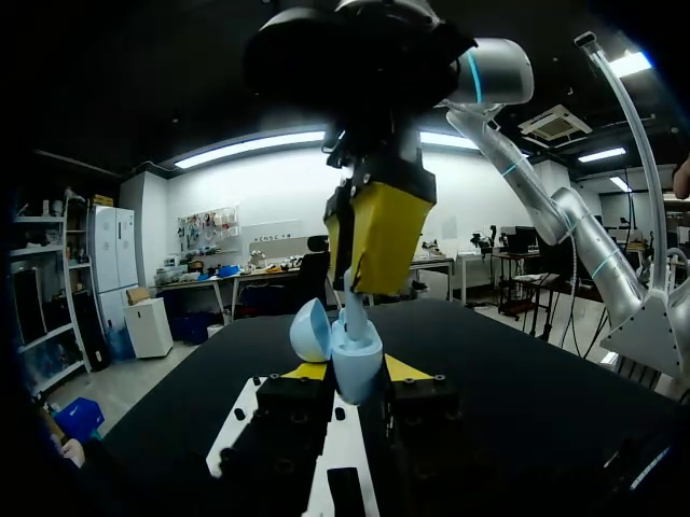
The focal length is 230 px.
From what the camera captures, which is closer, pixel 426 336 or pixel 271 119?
pixel 426 336

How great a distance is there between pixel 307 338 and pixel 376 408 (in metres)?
0.19

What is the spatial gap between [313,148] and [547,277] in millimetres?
3227

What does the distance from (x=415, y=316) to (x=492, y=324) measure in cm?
20.4

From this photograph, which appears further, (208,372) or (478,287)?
(478,287)

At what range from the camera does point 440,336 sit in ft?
1.41

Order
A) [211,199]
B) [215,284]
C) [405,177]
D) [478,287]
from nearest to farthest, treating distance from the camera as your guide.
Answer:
[405,177] → [215,284] → [211,199] → [478,287]

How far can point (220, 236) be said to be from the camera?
281.1cm

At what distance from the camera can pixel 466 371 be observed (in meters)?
0.29

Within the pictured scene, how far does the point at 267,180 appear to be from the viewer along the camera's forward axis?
288.2 cm

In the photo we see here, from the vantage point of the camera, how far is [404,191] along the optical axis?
7.2 cm

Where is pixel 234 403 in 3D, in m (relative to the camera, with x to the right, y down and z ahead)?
(-0.172, 0.180, 0.236)

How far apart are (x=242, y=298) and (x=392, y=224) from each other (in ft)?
9.63

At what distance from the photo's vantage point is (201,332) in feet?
7.12

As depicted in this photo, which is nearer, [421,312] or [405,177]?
[405,177]

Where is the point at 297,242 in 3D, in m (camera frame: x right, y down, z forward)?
(-0.853, -0.380, 2.945)

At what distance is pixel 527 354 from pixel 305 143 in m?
3.45

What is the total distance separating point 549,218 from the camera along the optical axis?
0.46m

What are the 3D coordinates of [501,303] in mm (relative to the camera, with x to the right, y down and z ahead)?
(1799, 408, 2489)

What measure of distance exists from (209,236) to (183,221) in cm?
63.6

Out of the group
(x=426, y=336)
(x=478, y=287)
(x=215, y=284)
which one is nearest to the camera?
(x=426, y=336)

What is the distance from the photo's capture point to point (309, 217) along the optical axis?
2.98 m

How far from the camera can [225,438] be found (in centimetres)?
16.0
